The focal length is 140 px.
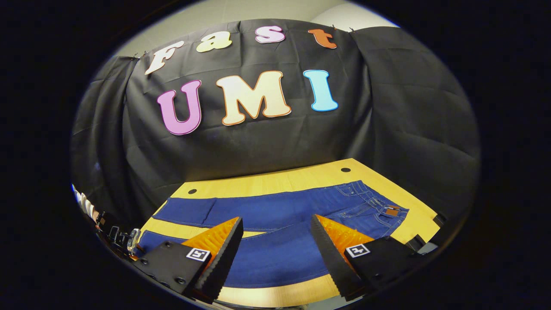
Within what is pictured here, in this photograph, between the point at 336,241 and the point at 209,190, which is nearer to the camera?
the point at 336,241

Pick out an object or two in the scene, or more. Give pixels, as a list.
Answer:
- waist (387, 213)

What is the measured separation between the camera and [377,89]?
63.4cm

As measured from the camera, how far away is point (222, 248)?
8.0 cm

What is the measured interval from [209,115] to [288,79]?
459mm

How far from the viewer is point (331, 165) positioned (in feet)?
2.47

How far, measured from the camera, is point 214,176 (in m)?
0.73

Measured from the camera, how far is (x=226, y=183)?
704mm

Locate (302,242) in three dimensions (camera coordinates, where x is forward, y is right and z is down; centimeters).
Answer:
(29.0, 7.0, 24.7)

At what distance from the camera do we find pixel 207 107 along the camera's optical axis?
0.59m

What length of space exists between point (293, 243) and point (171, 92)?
927 millimetres

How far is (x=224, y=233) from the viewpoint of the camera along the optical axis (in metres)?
0.11

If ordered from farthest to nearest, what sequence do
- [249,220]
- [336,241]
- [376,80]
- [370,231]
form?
[376,80]
[249,220]
[370,231]
[336,241]

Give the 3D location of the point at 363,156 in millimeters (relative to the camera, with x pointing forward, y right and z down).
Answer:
(818, 608, -20)

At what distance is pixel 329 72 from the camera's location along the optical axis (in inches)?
24.19

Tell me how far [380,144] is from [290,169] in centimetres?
68.7

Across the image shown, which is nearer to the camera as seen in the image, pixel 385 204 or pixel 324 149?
pixel 385 204

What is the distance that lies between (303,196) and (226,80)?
70.8 cm
